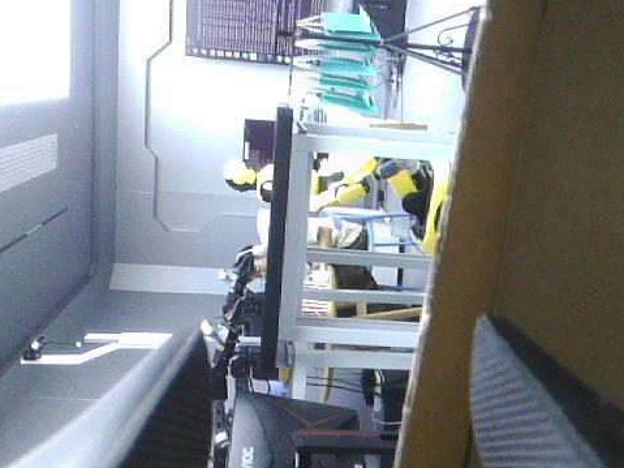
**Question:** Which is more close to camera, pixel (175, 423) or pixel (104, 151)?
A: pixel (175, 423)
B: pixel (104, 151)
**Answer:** A

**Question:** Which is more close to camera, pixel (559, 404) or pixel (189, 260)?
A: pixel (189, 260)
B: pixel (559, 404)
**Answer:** B

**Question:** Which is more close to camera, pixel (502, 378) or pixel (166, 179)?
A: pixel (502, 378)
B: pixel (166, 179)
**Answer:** A

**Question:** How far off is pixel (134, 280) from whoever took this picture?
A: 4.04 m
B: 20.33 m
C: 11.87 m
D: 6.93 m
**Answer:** A

